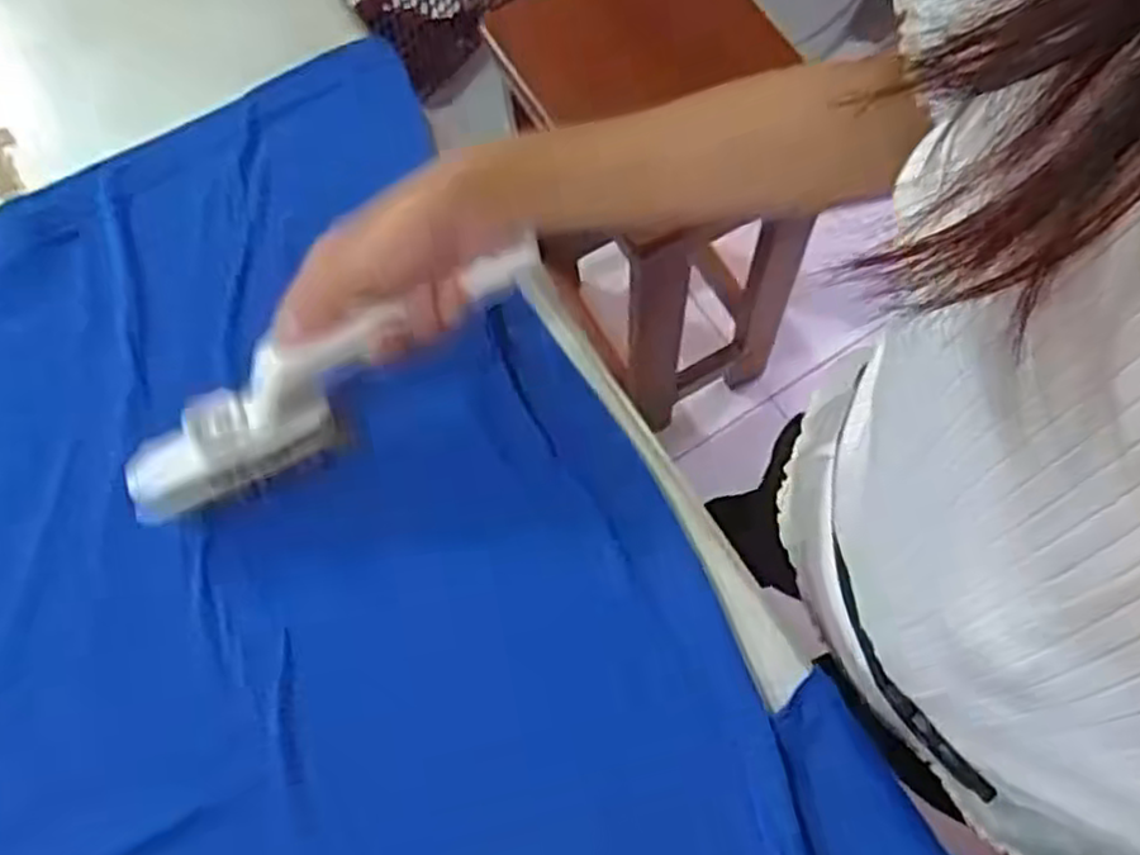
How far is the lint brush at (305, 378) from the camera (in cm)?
41.5
